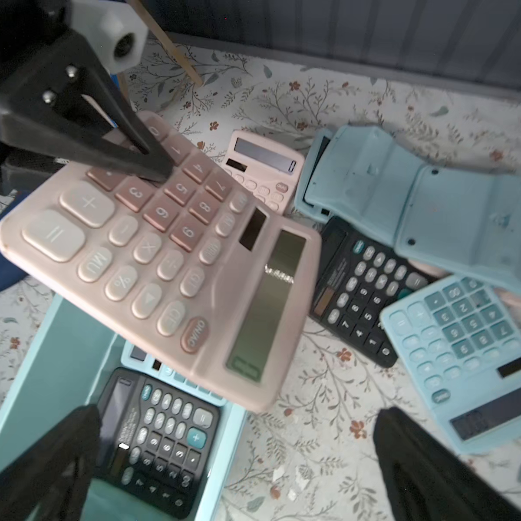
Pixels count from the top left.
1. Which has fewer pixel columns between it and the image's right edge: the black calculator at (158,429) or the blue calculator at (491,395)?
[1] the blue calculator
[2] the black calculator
1
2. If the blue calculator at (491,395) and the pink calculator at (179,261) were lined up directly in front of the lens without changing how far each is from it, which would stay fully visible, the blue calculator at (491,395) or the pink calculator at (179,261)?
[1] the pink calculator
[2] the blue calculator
1
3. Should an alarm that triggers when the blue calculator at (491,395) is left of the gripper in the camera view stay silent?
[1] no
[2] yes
2
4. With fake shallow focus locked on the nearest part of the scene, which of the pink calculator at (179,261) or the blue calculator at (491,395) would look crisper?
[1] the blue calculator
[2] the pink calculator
2
